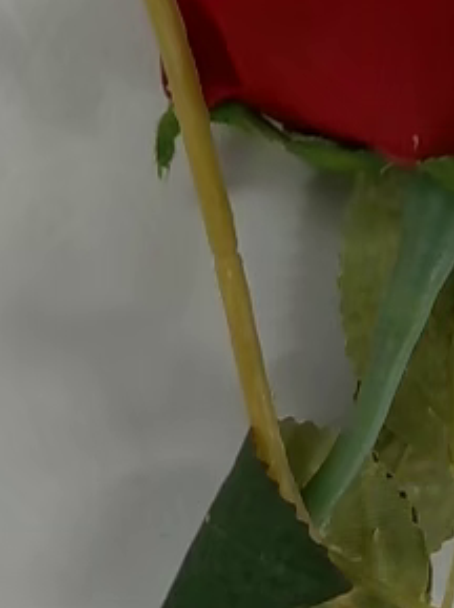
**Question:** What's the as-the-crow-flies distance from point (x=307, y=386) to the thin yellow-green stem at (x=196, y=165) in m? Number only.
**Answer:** 0.037

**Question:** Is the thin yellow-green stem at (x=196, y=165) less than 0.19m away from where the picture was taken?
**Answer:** Yes

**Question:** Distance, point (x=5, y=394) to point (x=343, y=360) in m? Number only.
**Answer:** 0.051

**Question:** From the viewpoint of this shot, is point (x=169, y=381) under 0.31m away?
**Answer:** Yes

